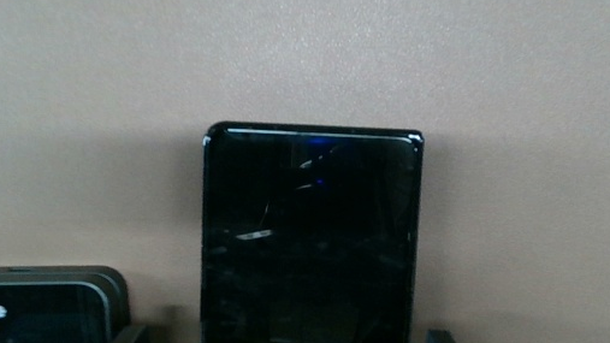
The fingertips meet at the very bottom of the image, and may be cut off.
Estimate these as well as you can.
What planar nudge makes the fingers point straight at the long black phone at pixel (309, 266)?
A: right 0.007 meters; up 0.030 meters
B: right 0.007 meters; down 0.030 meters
A
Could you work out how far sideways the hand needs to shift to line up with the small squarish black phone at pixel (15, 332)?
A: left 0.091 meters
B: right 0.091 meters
A
